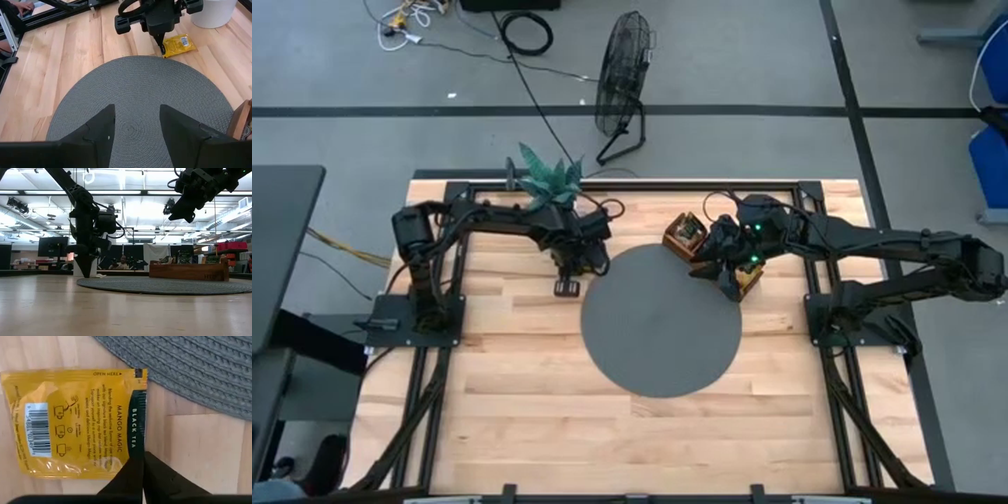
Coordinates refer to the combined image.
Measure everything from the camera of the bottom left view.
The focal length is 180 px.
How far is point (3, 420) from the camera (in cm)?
10.0
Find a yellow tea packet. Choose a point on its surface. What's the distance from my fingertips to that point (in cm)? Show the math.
Where the fingertips would meet: at (142, 460), depth ≈ 11.0 cm
Yellow tea packet: at (67, 423), depth ≈ 9.5 cm
Ahead = object depth − fingertip depth = 9.5 − 11.0 = -1.5 cm
Right of the fingertips ≈ -4.1 cm
Down from the fingertips ≈ -2.2 cm
Total distance = √(ahead² + right² + down²) = √((-1.5)² + (-4.1)² + (-2.2)²) = 4.9 cm
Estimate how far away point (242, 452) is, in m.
0.10
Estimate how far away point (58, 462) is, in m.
0.10
